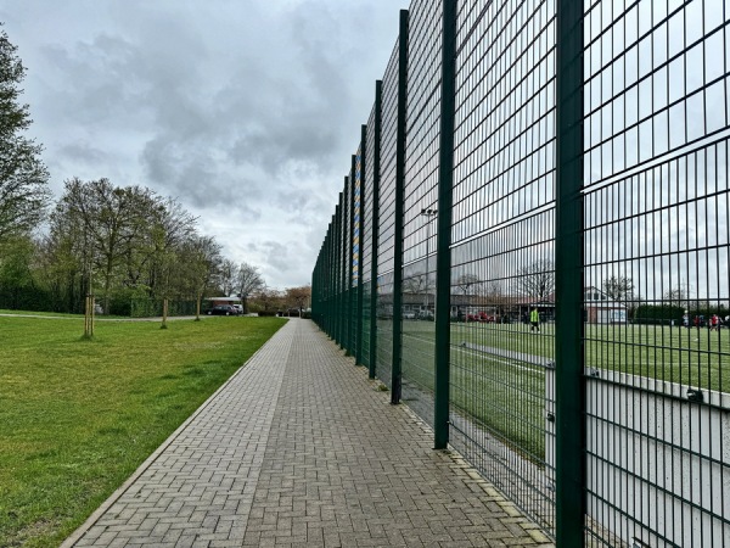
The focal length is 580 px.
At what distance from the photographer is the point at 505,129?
419 cm

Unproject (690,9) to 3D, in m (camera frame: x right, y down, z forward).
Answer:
(1.26, -1.02, 2.23)

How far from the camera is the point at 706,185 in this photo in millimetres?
2057

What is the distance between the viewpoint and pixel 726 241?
1948mm

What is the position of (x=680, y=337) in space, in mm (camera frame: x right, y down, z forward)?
(1195, 242, 2180)

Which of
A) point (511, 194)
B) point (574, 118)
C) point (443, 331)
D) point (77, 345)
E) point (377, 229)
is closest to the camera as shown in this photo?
point (574, 118)

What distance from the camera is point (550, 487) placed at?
3.57 metres

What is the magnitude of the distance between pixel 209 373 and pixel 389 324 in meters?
5.36

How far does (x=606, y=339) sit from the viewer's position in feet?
9.10

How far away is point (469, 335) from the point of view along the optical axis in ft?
16.1

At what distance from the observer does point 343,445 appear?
19.8 feet

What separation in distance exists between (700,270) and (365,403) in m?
6.83

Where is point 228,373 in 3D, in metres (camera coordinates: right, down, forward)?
(-2.99, 2.16, 12.58)

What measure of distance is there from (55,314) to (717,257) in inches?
1737

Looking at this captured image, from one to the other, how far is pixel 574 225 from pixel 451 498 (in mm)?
2342

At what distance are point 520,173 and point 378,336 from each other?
6.80m

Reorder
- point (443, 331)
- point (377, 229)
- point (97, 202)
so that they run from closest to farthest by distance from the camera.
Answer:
point (443, 331) → point (377, 229) → point (97, 202)

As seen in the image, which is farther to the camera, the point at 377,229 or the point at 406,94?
the point at 377,229

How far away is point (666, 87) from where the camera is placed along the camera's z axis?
2.34 meters

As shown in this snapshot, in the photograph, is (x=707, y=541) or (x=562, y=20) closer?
(x=707, y=541)

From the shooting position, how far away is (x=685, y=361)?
217 centimetres

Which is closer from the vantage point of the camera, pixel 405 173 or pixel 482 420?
pixel 482 420

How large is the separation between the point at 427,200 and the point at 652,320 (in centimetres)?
433
